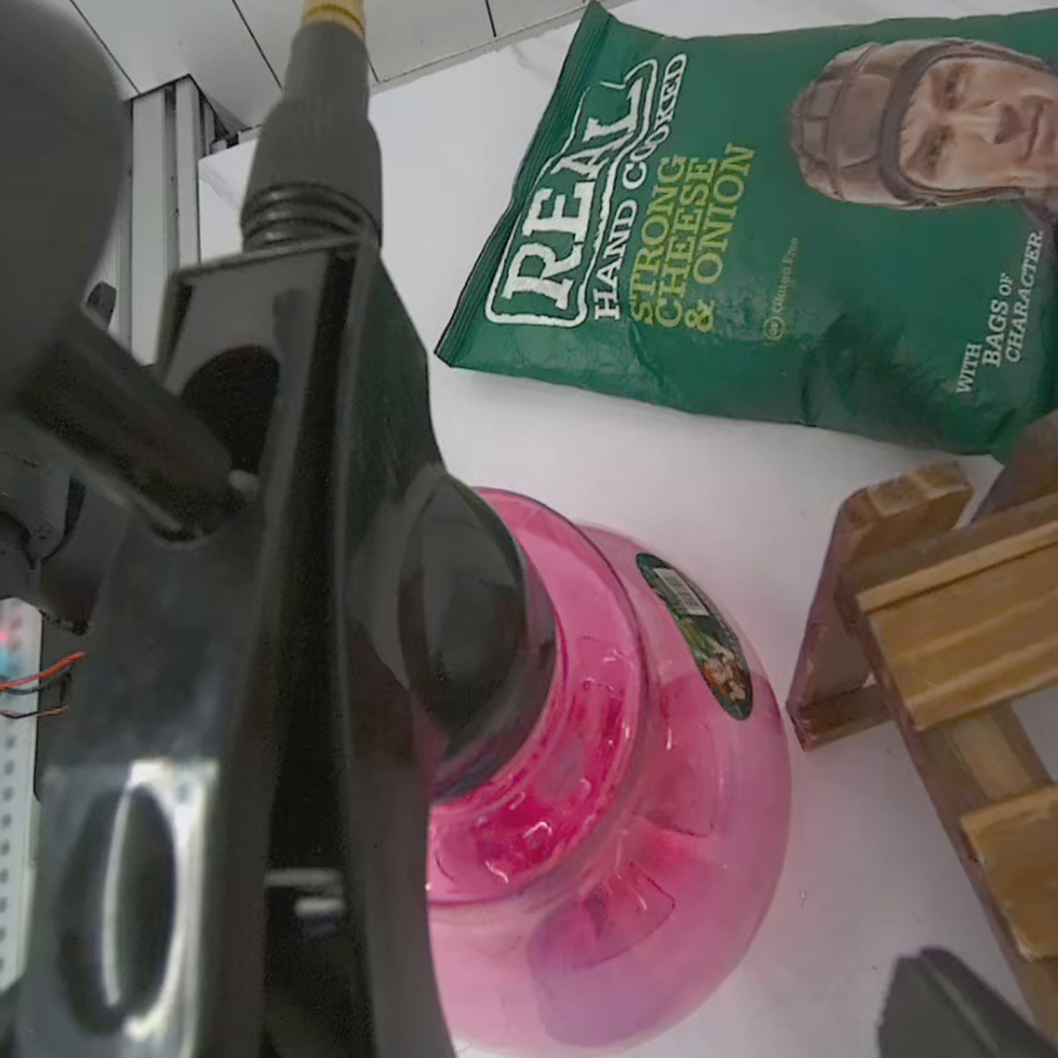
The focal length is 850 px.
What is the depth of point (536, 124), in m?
0.46
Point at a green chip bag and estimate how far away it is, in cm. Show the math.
Pixel: (794, 234)
Endpoints: (756, 420), (817, 26)
Apparent span = √((817 - 756)² + (420 - 26)²) = 399 px
True span ≈ 16.0 cm
Distance from the camera = focal length × true span / apparent span = 850 × 16.0 / 399 = 34.1 cm
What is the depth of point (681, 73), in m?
0.38
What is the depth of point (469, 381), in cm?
40.7
